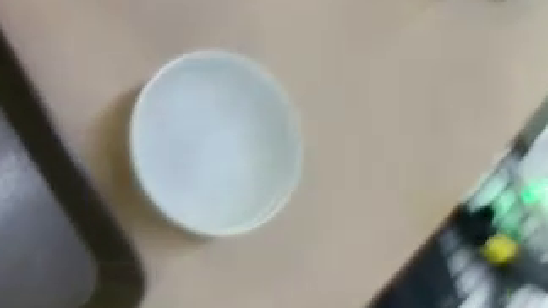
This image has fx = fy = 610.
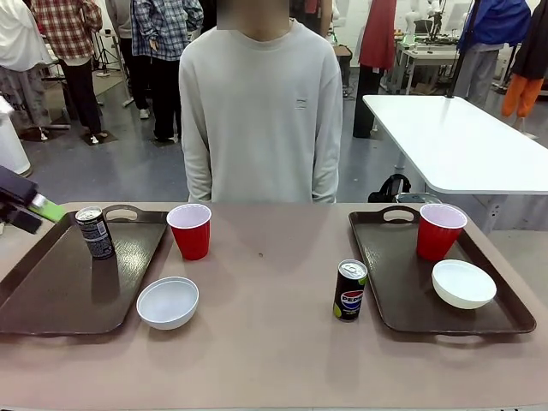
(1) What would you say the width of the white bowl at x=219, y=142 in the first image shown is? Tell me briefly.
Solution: Just about 11.6 cm.
